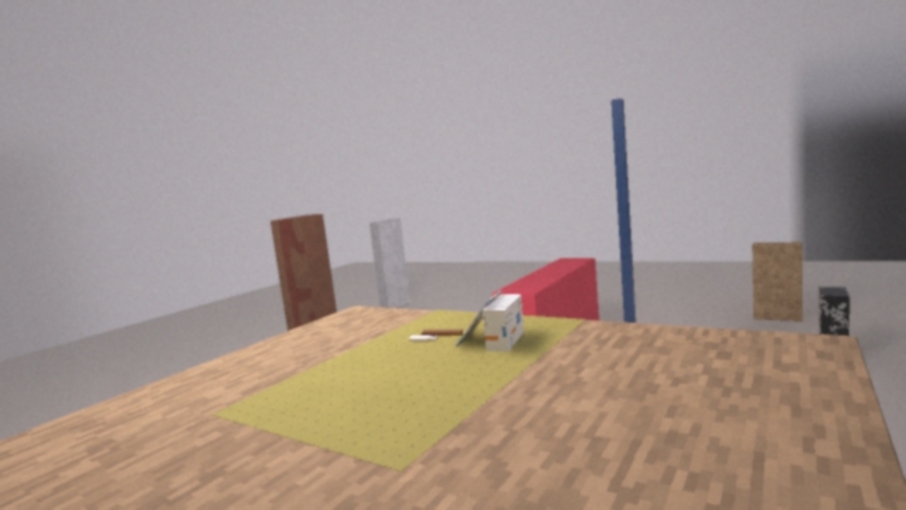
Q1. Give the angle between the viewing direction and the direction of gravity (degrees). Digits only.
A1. 81

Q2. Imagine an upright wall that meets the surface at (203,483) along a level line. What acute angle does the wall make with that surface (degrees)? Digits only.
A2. 90

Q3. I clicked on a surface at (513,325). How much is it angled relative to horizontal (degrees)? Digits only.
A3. 90

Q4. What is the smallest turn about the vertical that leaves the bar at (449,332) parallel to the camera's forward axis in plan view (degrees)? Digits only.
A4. 73

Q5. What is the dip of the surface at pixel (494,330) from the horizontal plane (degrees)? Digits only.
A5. 90

